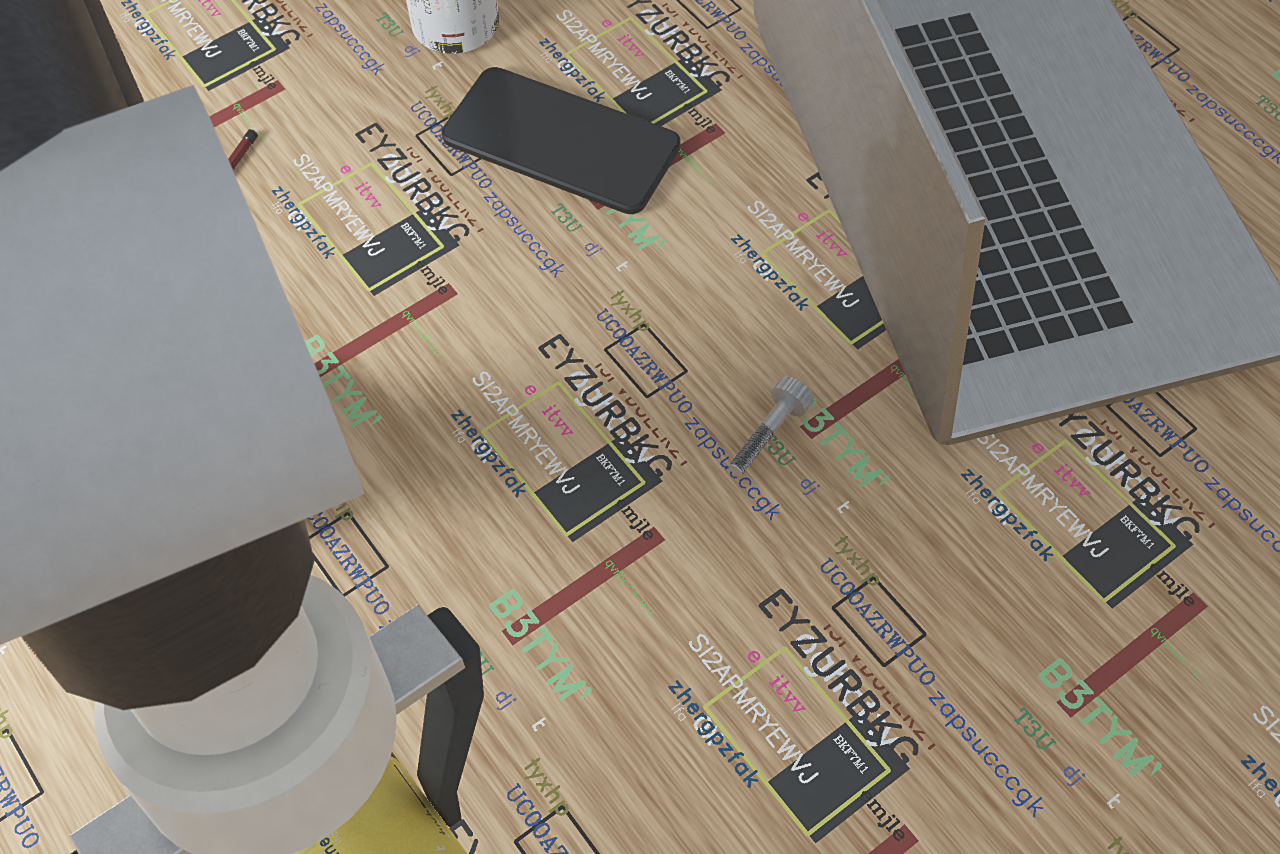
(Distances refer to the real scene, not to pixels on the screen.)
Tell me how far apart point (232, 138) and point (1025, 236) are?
1.702 ft

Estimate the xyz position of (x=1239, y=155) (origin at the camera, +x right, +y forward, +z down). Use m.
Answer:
(0.390, 0.982, -0.176)

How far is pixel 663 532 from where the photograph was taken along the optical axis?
0.854 m

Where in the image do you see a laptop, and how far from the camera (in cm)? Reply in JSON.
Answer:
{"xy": [1055, 187], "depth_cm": 95.5}

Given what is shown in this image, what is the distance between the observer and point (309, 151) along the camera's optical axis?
3.267 feet

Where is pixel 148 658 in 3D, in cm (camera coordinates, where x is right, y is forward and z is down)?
(-10.0, 30.9, 4.7)

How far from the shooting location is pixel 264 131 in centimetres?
100.5

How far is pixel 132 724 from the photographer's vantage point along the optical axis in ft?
1.218

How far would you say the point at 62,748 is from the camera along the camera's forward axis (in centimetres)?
79.7

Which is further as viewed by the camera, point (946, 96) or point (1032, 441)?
point (946, 96)

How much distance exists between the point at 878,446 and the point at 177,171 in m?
0.659

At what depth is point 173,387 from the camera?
0.255 meters

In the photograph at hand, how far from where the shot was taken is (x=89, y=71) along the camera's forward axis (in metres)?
0.291

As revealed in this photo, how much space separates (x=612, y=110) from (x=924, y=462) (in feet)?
1.046

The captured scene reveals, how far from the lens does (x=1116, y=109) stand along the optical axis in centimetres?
98.7

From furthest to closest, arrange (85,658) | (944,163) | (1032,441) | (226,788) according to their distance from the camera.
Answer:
(1032,441)
(944,163)
(226,788)
(85,658)

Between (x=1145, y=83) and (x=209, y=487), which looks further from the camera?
(x=1145, y=83)

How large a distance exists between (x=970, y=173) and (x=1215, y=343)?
0.605ft
